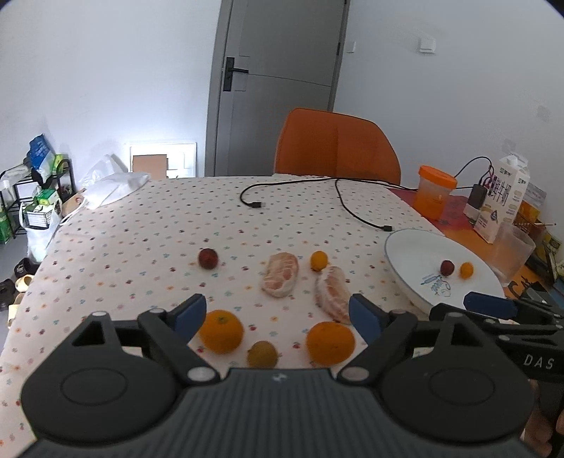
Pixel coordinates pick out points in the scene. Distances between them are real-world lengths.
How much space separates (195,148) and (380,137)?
121.4cm

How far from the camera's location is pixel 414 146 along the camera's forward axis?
1.098 meters

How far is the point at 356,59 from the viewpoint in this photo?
4.563 ft

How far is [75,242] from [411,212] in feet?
2.128

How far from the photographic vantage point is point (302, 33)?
1.387 m

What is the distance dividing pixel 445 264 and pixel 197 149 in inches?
64.99

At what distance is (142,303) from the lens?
9.55 inches

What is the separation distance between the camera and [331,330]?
21.1 cm

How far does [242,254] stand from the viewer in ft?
1.122

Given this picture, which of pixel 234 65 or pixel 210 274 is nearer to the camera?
pixel 210 274

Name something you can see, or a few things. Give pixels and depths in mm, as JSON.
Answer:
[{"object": "small yellowish fruit", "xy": [262, 354], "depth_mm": 197}, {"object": "small orange fruit", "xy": [466, 270], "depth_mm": 327}, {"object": "counter", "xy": [141, 254], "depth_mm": 309}, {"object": "dark red fruit", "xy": [208, 258], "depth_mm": 301}, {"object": "white plate", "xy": [405, 254], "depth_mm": 362}]

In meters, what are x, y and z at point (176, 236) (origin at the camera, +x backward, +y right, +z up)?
(-0.354, -0.147, -0.003)

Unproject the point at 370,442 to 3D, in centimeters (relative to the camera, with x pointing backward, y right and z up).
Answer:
(-3.6, 1.7, -4.0)

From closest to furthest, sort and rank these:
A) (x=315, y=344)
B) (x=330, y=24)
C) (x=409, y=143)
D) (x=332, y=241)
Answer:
(x=315, y=344) → (x=332, y=241) → (x=409, y=143) → (x=330, y=24)

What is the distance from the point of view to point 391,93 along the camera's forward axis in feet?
3.854

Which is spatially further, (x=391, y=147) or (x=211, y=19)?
(x=211, y=19)

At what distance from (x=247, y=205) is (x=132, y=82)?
1483 millimetres

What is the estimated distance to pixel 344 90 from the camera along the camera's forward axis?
5.196 ft
